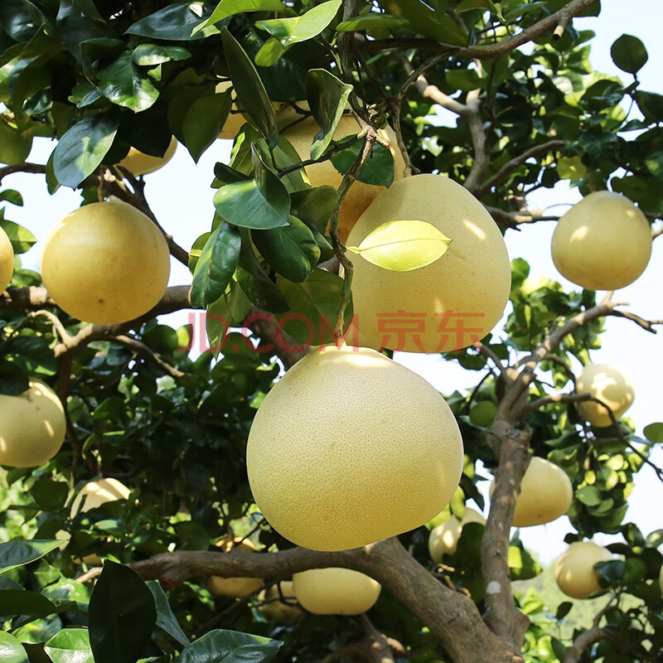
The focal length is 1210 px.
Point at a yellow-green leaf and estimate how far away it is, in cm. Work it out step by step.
Position in the image: (403, 245)
Opposite edges: (348, 249), (451, 241)
Size in pixels = √((451 - 348)² + (249 - 241)²) = 103 px
Actual size ≈ 8.1 cm
Distance from the camera = focal length · actual size / size in pixels = 1210 · 8.1 / 103 = 95.2 cm
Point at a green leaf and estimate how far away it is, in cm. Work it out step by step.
Position in the image: (249, 89)
Opposite edges: (223, 29), (275, 144)
Size in pixels = √((275 - 223)² + (144 - 29)²) = 126 px
Actual size ≈ 10.1 cm
Distance from the camera = focal length · actual size / size in pixels = 1210 · 10.1 / 126 = 97.0 cm
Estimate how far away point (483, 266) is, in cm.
110.2
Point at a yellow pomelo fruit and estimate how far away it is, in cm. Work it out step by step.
Position in the image: (352, 450)
Opposite edges: (248, 471), (458, 430)
Size in pixels = √((458 - 248)² + (471 - 430)²) = 214 px
Actual size ≈ 17.2 cm
Distance from the camera = focal length · actual size / size in pixels = 1210 · 17.2 / 214 = 97.3 cm
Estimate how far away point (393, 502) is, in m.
0.959
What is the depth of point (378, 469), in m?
0.945
